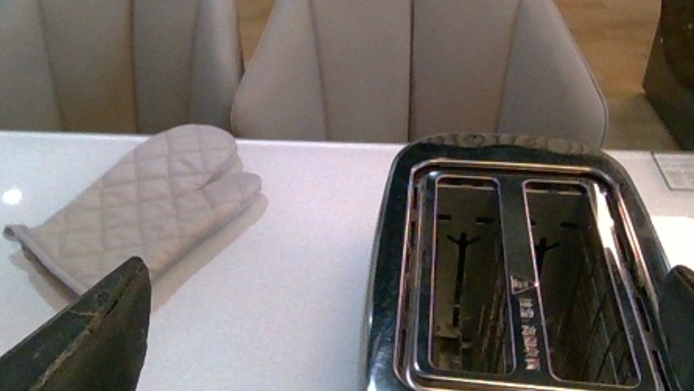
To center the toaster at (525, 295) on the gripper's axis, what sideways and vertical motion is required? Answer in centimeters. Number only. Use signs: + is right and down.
7.7, 14.8
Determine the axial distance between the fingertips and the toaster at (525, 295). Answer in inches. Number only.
6.0
